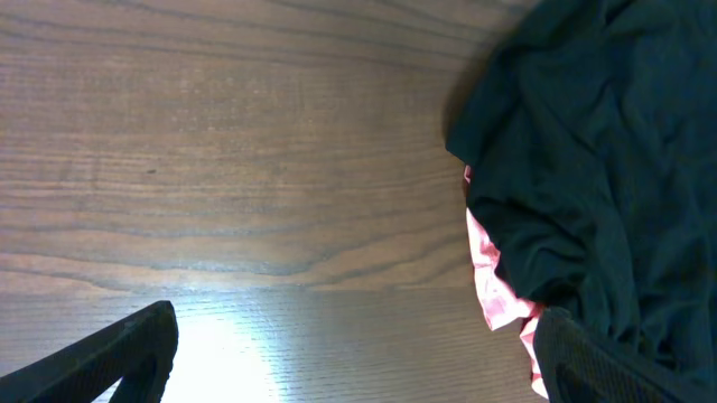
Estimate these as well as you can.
Right now, the black garment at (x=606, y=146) is 318 mm from the gripper tips.
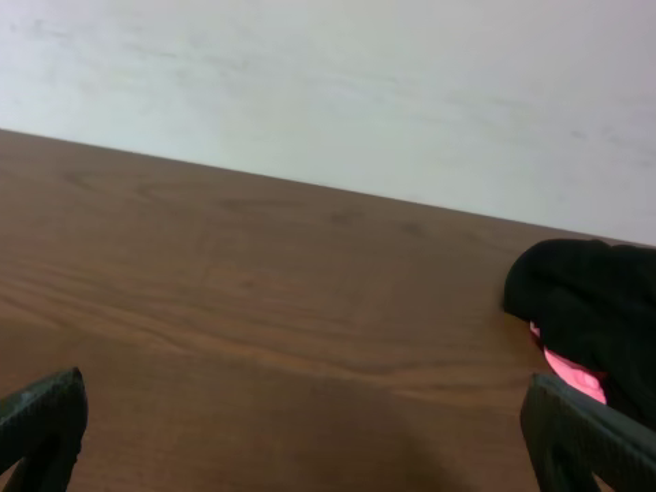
Right now, the dark mound at (x=636, y=321) is 386 mm from the gripper tips.
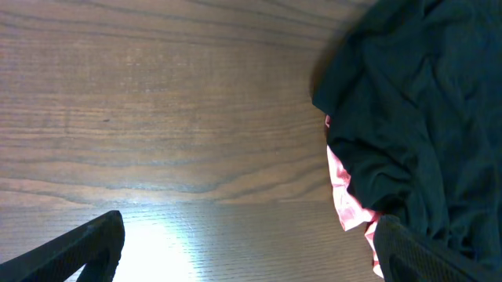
Right now, the black garment at (x=415, y=117) is 287 mm from the gripper tips.
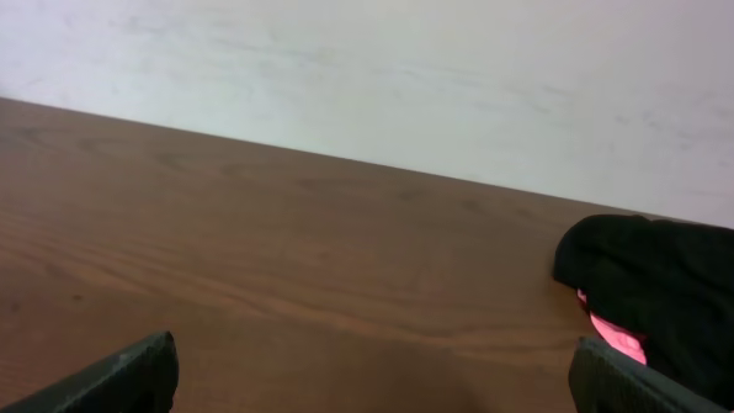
Right now, the black garment at (x=673, y=285) is 389 mm from the gripper tips.
